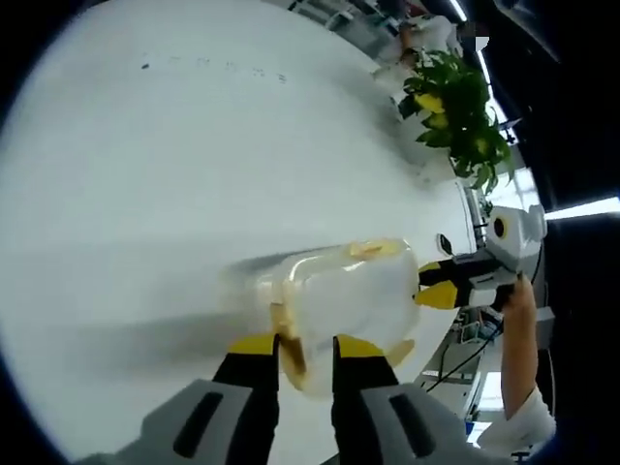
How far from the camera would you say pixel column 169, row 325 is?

125 mm

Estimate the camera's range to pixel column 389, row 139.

425 mm

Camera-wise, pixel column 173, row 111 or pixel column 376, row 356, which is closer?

pixel column 376, row 356

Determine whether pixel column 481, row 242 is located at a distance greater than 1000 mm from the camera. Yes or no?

yes

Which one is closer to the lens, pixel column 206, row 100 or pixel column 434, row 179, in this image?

pixel column 206, row 100

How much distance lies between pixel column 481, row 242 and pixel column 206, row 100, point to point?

3156 mm

